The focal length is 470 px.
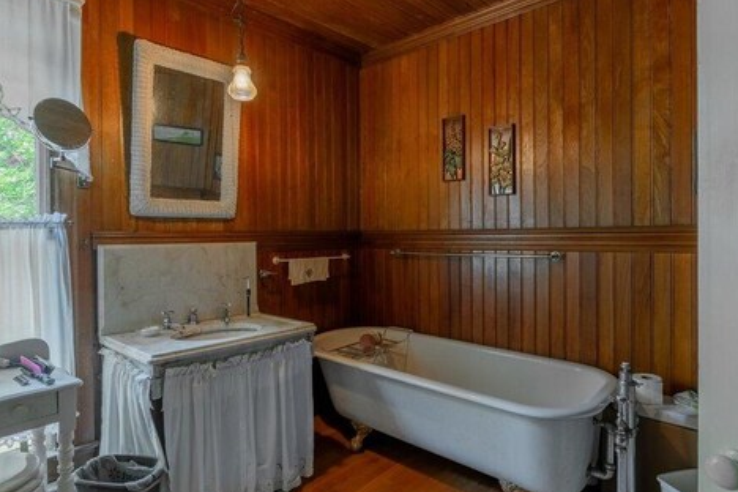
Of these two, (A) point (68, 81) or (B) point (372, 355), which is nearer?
(A) point (68, 81)

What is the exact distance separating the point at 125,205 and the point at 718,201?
2416 millimetres

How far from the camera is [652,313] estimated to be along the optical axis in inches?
95.1

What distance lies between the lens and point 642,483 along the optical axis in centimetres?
221

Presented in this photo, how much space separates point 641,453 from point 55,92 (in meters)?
3.14

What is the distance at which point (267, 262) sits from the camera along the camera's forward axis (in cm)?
302

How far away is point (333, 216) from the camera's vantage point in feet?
11.5

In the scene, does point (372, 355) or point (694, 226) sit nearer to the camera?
point (694, 226)

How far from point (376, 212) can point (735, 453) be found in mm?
2956

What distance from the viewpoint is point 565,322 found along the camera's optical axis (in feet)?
8.88

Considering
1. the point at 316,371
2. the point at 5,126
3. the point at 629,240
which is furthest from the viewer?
the point at 316,371

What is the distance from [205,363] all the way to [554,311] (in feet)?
6.28

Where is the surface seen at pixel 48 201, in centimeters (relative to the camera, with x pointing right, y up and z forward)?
(-147, 21, 210)

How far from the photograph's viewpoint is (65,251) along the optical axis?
210 cm

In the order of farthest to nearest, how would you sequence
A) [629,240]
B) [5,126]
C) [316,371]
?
[316,371]
[629,240]
[5,126]

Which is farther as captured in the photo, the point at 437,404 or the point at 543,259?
the point at 543,259

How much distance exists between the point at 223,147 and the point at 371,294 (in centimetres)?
157

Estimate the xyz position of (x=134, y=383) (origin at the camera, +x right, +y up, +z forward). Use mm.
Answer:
(-1012, -595, 1997)

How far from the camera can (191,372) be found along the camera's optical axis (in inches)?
79.1

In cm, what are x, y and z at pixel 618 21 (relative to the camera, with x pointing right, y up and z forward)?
(128, 115, 248)

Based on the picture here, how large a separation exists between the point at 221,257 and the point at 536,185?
1890 millimetres

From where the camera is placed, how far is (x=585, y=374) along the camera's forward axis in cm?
248

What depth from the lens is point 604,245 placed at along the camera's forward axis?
8.43 feet
